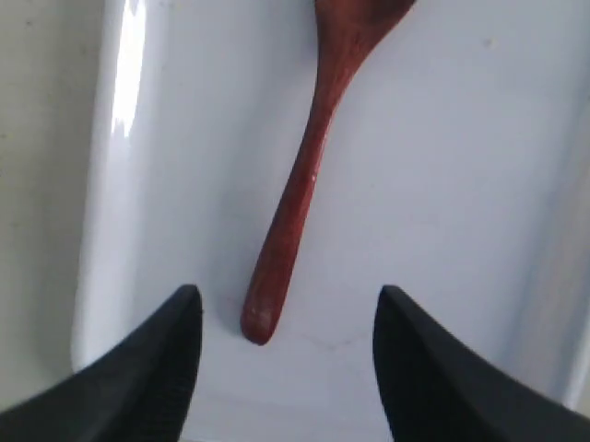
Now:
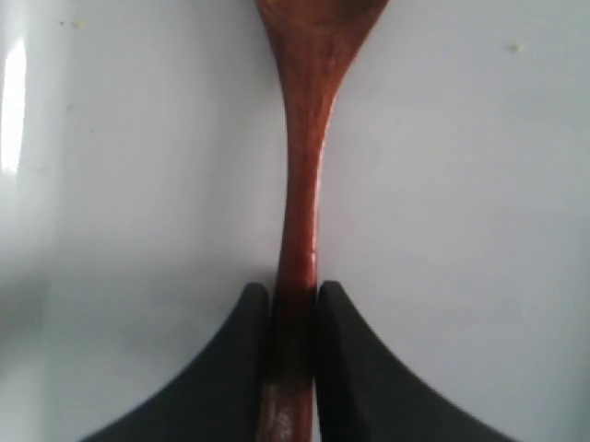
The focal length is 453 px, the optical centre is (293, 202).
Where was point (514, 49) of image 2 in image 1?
[482, 44]
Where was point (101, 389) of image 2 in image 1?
[175, 279]
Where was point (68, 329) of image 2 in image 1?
[152, 236]
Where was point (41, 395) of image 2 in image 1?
[130, 282]
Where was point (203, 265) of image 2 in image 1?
[250, 194]
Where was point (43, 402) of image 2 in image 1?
[132, 288]
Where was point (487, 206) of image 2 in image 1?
[455, 158]
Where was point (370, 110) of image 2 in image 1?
[375, 85]
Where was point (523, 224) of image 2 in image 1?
[479, 171]
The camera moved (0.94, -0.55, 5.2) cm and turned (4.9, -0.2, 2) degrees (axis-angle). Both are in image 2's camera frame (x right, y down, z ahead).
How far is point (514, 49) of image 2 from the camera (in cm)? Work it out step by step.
Match in image 1: (482, 44)
Lens distortion: small
Without the rotation = (482, 44) rotated by (-4.9, 0.2, -2) degrees = (474, 80)
Disparity in x = 474 − 514 = -40 px
Pixels from centre = 474 − 293 = 181 px
Depth = (focal length × move right − pixels from centre × move ahead) ÷ disparity = (453 × 0.94 − 181 × 5.2) ÷ (-40) = (425.82 − 941.2) ÷ (-40) = -515.38 ÷ (-40) = 12.9 cm
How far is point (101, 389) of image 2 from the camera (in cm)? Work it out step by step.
Match in image 1: (175, 279)
Lens distortion: small
Without the rotation = (175, 279) rotated by (-4.9, 0.2, -2) degrees = (178, 324)
Disparity in x = 178 − 101 = 77 px
Pixels from centre = 178 − 293 = -115 px
Depth = (focal length × move right − pixels from centre × move ahead) ÷ disparity = (453 × 0.94 − (-115) × 5.2) ÷ 77 = (425.82 − (-598)) ÷ 77 = 1023.82 ÷ 77 = 13.3 cm
